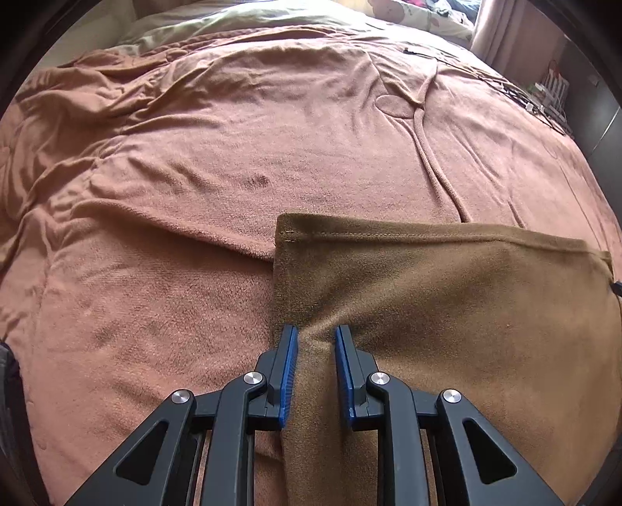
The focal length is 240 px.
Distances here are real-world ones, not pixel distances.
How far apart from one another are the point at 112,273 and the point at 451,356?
9.23 inches

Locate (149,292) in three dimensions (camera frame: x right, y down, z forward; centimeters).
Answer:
(-10.6, 1.5, 12.9)

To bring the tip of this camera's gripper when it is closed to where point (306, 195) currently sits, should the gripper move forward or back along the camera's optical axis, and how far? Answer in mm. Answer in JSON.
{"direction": "forward", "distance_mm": 38}

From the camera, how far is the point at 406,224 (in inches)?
5.87

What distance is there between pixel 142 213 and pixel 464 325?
0.229 m

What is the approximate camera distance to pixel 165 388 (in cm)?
10.3

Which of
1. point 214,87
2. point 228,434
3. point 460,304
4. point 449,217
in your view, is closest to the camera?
point 228,434

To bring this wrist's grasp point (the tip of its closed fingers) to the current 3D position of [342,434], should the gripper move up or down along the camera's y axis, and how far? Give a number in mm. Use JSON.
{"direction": "down", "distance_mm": 46}

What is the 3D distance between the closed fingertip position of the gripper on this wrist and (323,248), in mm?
49

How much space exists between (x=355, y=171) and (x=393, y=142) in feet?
0.229

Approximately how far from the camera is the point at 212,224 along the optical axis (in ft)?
0.502

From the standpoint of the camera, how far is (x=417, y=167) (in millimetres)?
190

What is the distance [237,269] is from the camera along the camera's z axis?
0.138 m

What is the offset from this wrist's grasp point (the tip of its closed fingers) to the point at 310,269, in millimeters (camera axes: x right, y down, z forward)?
(-1, -35, 6)

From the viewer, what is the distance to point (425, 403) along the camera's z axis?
2.72 inches

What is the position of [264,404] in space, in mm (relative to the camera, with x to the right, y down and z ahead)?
(-16, 45, 70)

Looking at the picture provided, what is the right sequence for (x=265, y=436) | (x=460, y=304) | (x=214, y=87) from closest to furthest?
1. (x=265, y=436)
2. (x=460, y=304)
3. (x=214, y=87)

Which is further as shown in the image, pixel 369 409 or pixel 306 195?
pixel 306 195

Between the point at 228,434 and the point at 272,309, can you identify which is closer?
the point at 228,434

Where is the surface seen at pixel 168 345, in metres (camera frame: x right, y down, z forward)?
(-0.084, 0.044, 0.116)

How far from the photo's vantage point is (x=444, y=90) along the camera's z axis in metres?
0.252

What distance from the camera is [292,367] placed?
0.099 m

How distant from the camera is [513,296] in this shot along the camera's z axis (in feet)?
0.400

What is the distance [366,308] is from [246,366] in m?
0.071

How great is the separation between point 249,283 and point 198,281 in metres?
0.033

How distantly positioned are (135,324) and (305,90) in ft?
1.002

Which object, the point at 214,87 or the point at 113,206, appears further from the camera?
the point at 214,87
